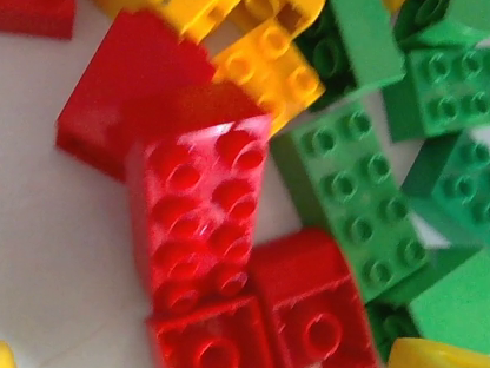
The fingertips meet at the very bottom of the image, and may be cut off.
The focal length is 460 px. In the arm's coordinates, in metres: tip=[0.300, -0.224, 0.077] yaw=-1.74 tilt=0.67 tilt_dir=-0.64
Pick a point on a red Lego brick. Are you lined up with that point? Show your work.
Red Lego brick: at (141, 59)
Spot straight below the gripper: (153, 333)
Gap right in the picture ≈ -0.006 m
Gap up in the picture ≈ 0.075 m
Picture right, in the arm's axes = (cos(yaw), sin(yaw)) = (cos(-1.74), sin(-1.74)) = (-0.168, -0.986)
Picture up, in the arm's axes = (-sin(yaw), cos(yaw)) = (0.986, -0.168)
Move = gap right * picture right + gap up * picture up = -0.006 * (-0.168, -0.986) + 0.075 * (0.986, -0.168) = (0.075, -0.007) m
New position = tip + move = (0.300, -0.224) + (0.075, -0.007) = (0.375, -0.231) m
Length of the move = sqrt(0.075^2 + (-0.007)^2) = 0.075 m
Lined up (within 0.02 m)? 0.075 >= 0.02, so no
